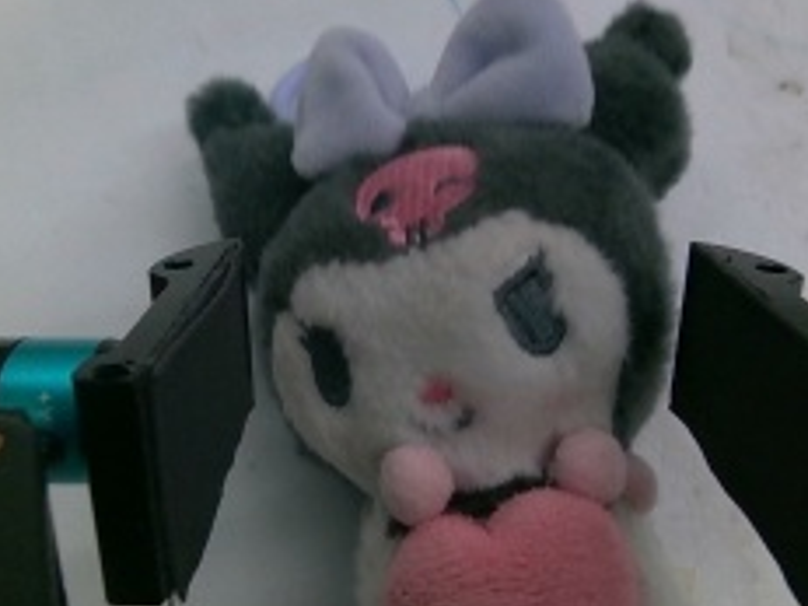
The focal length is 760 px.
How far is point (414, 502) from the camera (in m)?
0.09
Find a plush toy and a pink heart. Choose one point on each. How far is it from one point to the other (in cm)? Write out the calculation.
Plush toy: pixel (435, 208), depth ≈ 10.1 cm
Pink heart: pixel (512, 586), depth ≈ 8.5 cm
Difference across the image ≈ 4.4 cm
Depth difference = 10.1 - 8.5 = 1.6 cm
Distance = sqrt(difference across the image^2 + depth difference^2) = sqrt(4.4^2 + 1.6^2) = 4.7 cm
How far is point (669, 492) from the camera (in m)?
0.14
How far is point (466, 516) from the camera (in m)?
0.09
